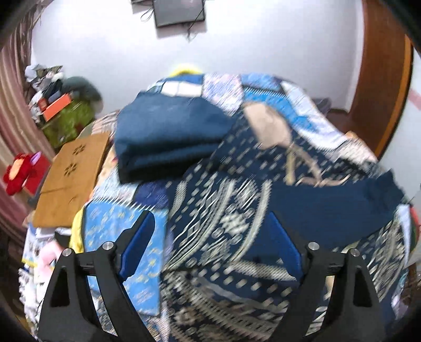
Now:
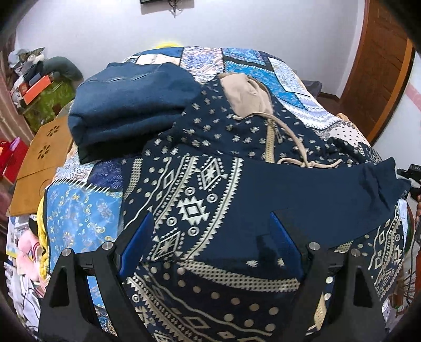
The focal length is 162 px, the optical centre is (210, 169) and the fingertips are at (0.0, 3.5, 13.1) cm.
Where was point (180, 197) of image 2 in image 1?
[223, 214]
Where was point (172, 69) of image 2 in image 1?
[205, 104]
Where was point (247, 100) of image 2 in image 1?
[270, 131]
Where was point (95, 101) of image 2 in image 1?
[140, 131]
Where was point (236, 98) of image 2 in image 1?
[260, 130]
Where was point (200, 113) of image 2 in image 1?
[233, 145]
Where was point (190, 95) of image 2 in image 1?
[223, 129]
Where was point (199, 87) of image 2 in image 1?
[230, 122]
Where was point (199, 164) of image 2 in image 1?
[237, 187]
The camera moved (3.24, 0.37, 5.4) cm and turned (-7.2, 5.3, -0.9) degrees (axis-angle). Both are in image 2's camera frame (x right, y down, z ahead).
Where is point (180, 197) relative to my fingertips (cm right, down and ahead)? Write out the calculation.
In image 1: (223, 214)
Lens distortion: small
With the camera's turn undone = (223, 214) rotated by (7.2, -5.3, 0.9) degrees = (207, 193)
Shift in x = 207 - 180 = 27 px
Pixels from centre = 207 - 210 = -3 px
Depth = (focal length × move right - pixels from centre × move ahead) / shift = (162 × 3.24 - (-3) × 5.4) / 27 = (524.88 - (-16.2)) / 27 = 541.08 / 27 = 20.0 cm
Right of the camera = (x - centre x) × depth / focal length = (180 - 210) × 20.0 / 162 = -3.7 cm
Down from the camera = (y - centre y) × depth / focal length = (197 - 169) × 20.0 / 162 = 3.5 cm
From the fingertips = (right, down, depth) - fingertips = (-3.7, 3.5, 20.0) - (0.0, 3.5, 13.1) = (-3.7, 0.0, 6.9) cm
Is that point where the fingertips would close? no
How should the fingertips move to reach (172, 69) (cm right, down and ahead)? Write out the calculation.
In image 1: (205, 104)
Lens distortion: too large to triangulate
Depth ≈ 24.7 cm
Right of the camera ≈ -7.0 cm
Down from the camera ≈ -18.3 cm
From the fingertips = (right, down, depth) - fingertips = (-7.0, -18.3, 24.7) - (0.0, 3.5, 13.1) = (-7.0, -21.8, 11.6) cm
Is that point where the fingertips would close? no
